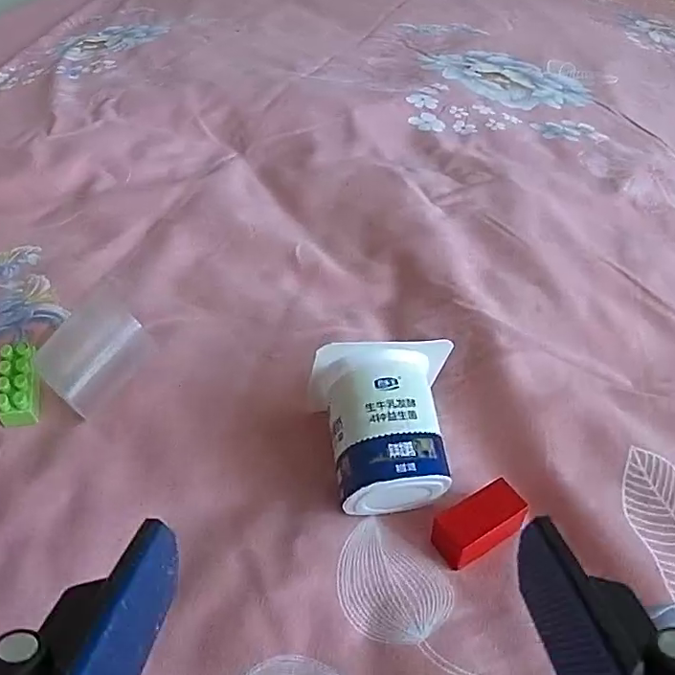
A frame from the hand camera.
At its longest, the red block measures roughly 4.5 centimetres.
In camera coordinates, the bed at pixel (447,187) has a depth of 44.0 centimetres.
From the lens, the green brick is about 28.1 centimetres away.
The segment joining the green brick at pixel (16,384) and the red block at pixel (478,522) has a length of 24.3 centimetres.
